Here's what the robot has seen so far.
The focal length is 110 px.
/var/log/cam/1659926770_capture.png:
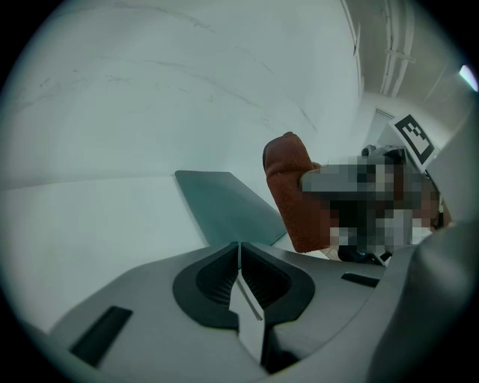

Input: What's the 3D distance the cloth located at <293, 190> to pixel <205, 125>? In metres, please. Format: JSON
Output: {"estimate_m": 0.214}
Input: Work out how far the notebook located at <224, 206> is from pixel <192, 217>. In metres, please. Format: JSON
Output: {"estimate_m": 0.050}
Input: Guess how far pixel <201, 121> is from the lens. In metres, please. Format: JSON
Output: {"estimate_m": 0.205}
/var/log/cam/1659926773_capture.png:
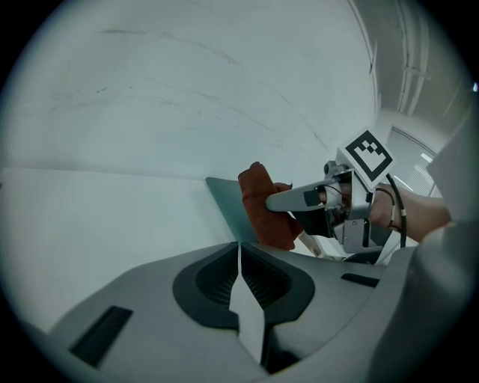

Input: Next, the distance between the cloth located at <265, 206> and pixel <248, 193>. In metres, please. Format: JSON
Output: {"estimate_m": 0.035}
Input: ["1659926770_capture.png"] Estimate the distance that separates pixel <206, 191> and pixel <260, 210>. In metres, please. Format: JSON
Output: {"estimate_m": 0.104}
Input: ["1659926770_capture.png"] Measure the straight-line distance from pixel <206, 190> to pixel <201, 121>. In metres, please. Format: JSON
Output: {"estimate_m": 0.147}
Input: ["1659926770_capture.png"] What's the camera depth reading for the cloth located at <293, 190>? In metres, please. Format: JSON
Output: {"estimate_m": 0.124}
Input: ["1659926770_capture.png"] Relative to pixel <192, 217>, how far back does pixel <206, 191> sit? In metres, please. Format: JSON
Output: {"estimate_m": 0.026}
